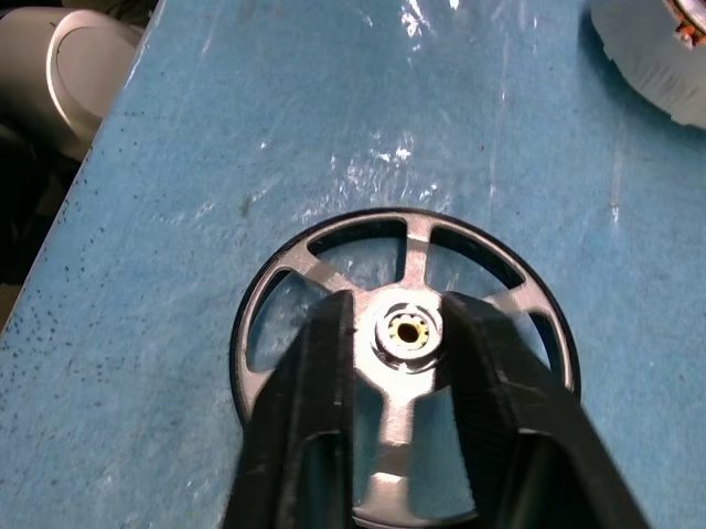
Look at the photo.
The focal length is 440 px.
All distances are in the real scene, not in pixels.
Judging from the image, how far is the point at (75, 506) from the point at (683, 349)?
17.0 centimeters

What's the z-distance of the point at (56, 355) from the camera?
11.4 centimeters

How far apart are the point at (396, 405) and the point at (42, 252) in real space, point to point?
10.8 centimeters

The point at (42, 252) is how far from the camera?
12.3 centimeters

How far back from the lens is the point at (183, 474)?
10.7 centimeters

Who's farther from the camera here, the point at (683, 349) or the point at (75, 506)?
the point at (683, 349)

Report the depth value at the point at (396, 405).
9.3 centimeters

